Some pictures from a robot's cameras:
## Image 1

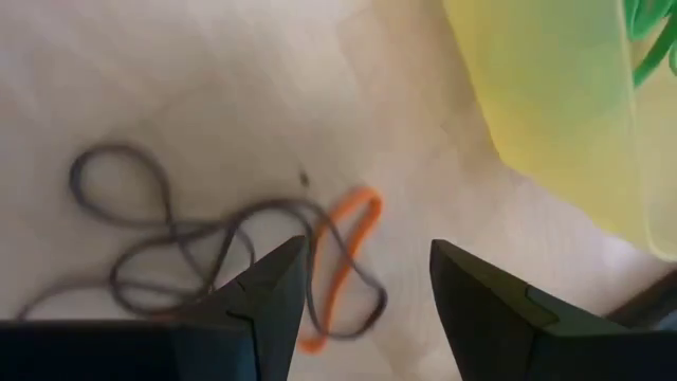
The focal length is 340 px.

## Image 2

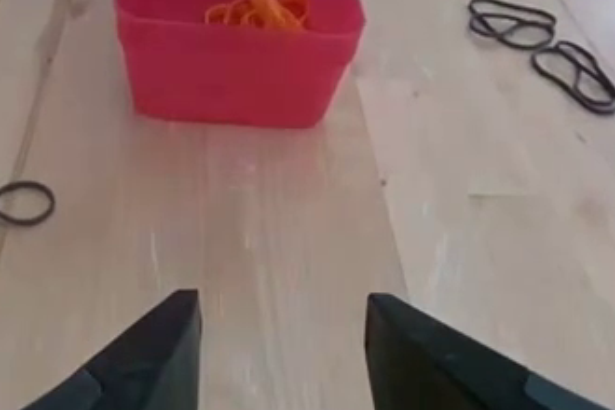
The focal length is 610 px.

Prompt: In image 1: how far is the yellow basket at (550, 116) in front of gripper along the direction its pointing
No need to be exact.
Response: 1 centimeter

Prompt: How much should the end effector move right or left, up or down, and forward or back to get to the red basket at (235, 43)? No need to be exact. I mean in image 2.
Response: Left 1 centimeter, then up 3 centimeters, then forward 21 centimeters

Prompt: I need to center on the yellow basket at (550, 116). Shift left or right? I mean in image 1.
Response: Right

